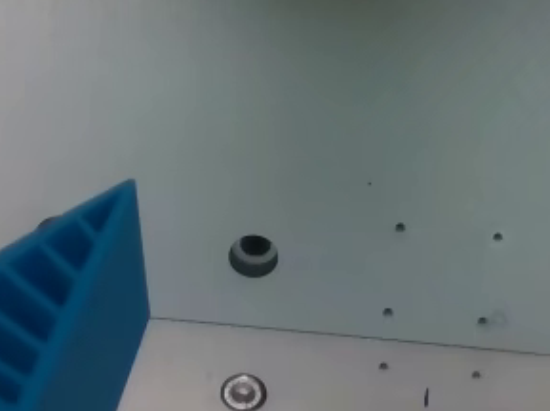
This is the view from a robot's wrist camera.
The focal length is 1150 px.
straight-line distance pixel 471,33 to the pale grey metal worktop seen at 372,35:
0.034 m.
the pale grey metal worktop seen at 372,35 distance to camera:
0.392 m.
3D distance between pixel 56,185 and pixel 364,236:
0.114 m.
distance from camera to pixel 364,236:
0.429 m.
